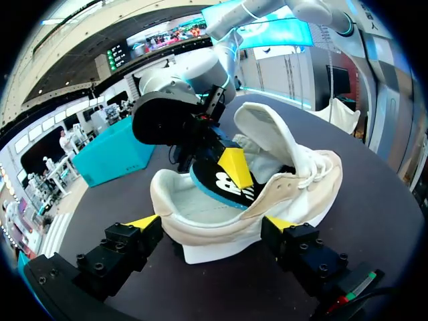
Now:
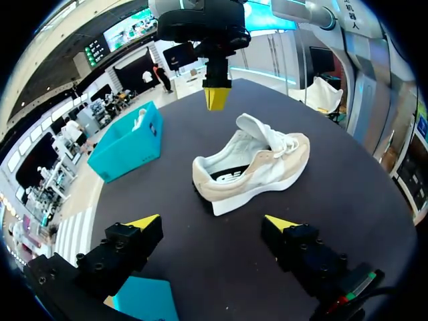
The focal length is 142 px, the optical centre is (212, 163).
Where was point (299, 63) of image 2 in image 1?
[315, 84]
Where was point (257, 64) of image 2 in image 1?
[273, 86]
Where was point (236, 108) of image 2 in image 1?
hidden
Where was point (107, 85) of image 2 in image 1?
[124, 92]
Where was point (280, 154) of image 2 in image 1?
[308, 182]
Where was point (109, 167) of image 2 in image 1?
[92, 170]
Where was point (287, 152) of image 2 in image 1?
[317, 178]
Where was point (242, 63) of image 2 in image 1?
[258, 85]
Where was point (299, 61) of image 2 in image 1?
[315, 82]
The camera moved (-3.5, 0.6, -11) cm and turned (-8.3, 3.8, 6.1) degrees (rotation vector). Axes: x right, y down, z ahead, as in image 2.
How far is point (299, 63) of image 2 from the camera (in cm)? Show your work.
In image 1: (315, 84)
Lens distortion: too large to triangulate
Estimated depth ≈ 124.7 cm
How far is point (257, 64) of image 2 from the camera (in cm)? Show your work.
In image 1: (273, 86)
Lens distortion: too large to triangulate
Estimated depth ≈ 351.5 cm
